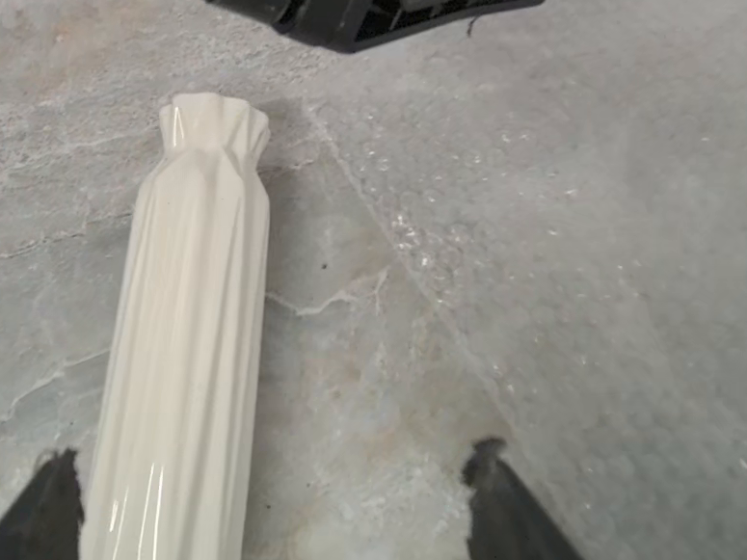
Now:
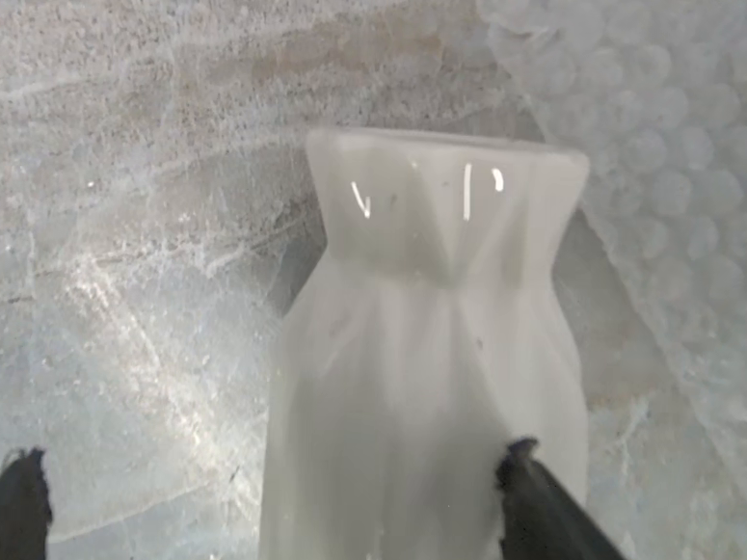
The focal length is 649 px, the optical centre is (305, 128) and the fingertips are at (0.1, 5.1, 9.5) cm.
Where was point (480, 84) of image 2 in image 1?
[303, 130]
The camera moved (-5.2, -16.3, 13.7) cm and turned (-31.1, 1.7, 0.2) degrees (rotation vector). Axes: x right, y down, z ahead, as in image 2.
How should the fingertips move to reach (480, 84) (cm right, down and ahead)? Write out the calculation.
Same point in image 1: (303, 130)
Lens distortion: small
With the camera's turn undone = (303, 130) rotated by (31.1, -1.7, -0.2) degrees = (281, -261)
Parallax in y = -261 - 84 = -345 px
Pixels from centre = -261 - 128 = -389 px
Depth = (focal length * move down - pixels from centre * move ahead) / parallax = (649 * (-16.3) - (-389) * 13.7) / (-345) = (-10578.7 - (-5329.3)) / (-345) = -5249.4 / (-345) = 15.2 cm
Right of the camera = (x - centre x) * depth / focal length = (480 - 305) * 15.2 / 649 = 4.1 cm
Down from the camera = (y - centre y) * depth / focal length = (84 - 128) * 15.2 / 649 = -1.0 cm
Offset = (right, down, depth) - fingertips = (4.1, -1.0, 15.2) - (0.1, 5.1, 9.5) = (4.0, -6.1, 5.7) cm
If I closed now, would that point be between the fingertips? no
